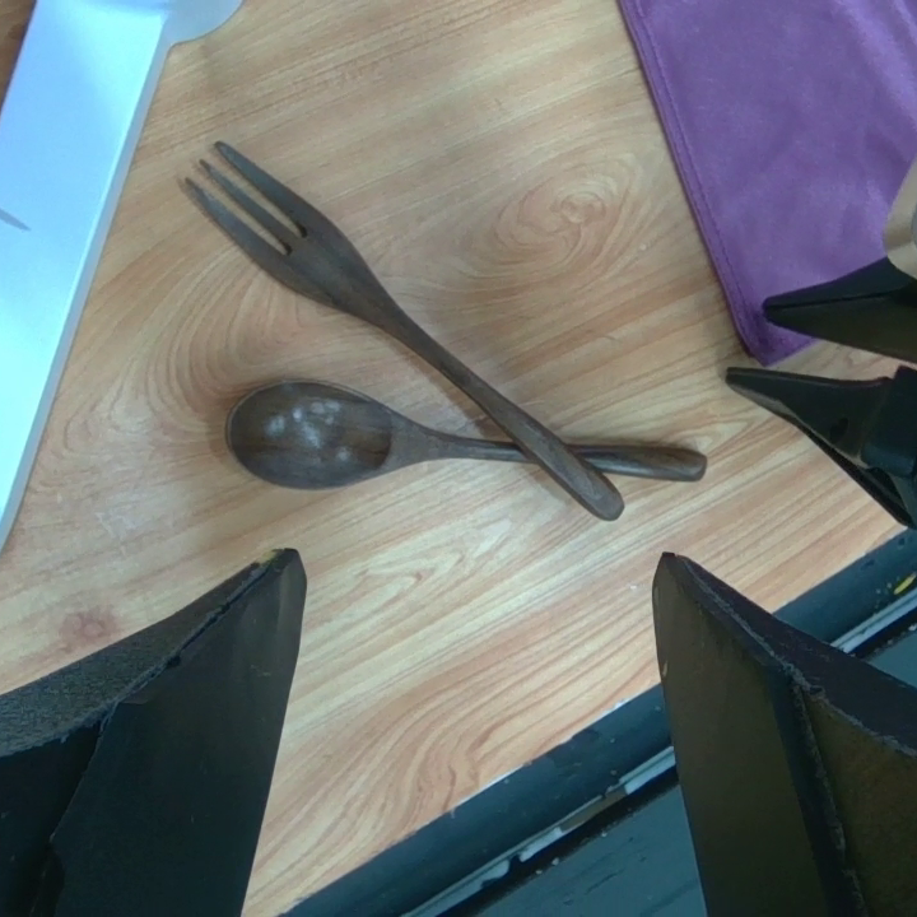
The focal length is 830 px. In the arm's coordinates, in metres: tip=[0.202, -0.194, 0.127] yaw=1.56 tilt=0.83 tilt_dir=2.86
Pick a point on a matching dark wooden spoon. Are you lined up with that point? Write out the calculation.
Matching dark wooden spoon: pixel (313, 437)
Going straight down, the gripper lands at: (374, 494)
Error right in the picture ≈ -0.020 m
Error up in the picture ≈ 0.020 m
Picture right, in the arm's axes = (cos(yaw), sin(yaw)) = (cos(1.56), sin(1.56)) = (0.011, 1.000)
Picture up, in the arm's axes = (-sin(yaw), cos(yaw)) = (-1.000, 0.011)
Move = error right * picture right + error up * picture up = -0.020 * (0.011, 1.000) + 0.020 * (-1.000, 0.011) = (-0.020, -0.020) m
Target = tip + move = (0.202, -0.194) + (-0.020, -0.020) = (0.182, -0.214) m
Distance to move = sqrt((-0.020)^2 + (-0.020)^2) = 0.028 m
Lined up (within 0.02 m)? 0.028 >= 0.02, so no
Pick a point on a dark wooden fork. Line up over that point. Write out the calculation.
Dark wooden fork: pixel (313, 263)
Going straight down, the gripper lands at: (374, 494)
Error right in the picture ≈ -0.019 m
Error up in the picture ≈ 0.071 m
Picture right, in the arm's axes = (cos(yaw), sin(yaw)) = (cos(1.56), sin(1.56)) = (0.011, 1.000)
Picture up, in the arm's axes = (-sin(yaw), cos(yaw)) = (-1.000, 0.011)
Move = error right * picture right + error up * picture up = -0.019 * (0.011, 1.000) + 0.071 * (-1.000, 0.011) = (-0.071, -0.018) m
Target = tip + move = (0.202, -0.194) + (-0.071, -0.018) = (0.131, -0.212) m
Distance to move = sqrt((-0.071)^2 + (-0.018)^2) = 0.073 m
Lined up to begin with (within 0.02 m)? 0.073 >= 0.02, so no
